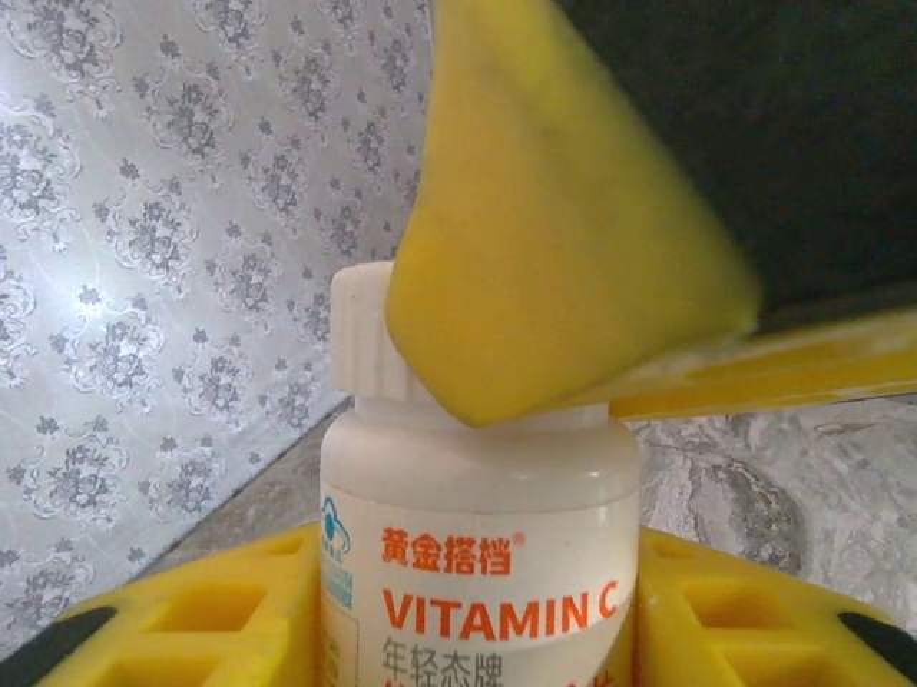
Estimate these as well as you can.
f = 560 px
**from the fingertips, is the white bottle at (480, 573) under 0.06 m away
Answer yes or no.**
Yes

